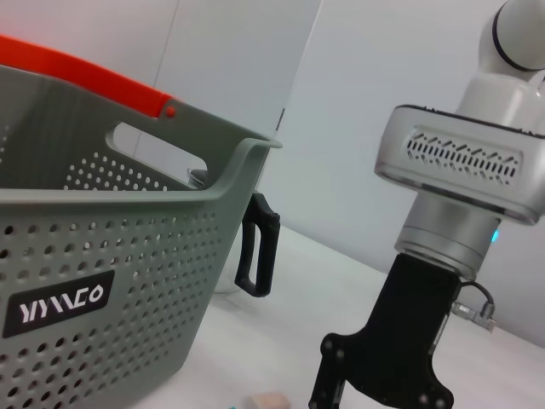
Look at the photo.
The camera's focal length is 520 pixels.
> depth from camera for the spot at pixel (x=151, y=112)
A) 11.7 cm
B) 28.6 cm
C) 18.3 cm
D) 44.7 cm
D) 44.7 cm
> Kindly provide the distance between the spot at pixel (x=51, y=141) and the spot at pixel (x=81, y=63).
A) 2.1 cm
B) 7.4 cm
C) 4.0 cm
B) 7.4 cm
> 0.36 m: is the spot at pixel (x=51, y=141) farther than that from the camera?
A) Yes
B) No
A) Yes
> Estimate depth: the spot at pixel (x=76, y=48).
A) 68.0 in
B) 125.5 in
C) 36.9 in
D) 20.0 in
D) 20.0 in
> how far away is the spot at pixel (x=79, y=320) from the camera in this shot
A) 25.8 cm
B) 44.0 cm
A) 25.8 cm
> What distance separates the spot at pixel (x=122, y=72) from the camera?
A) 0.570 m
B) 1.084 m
A) 0.570 m
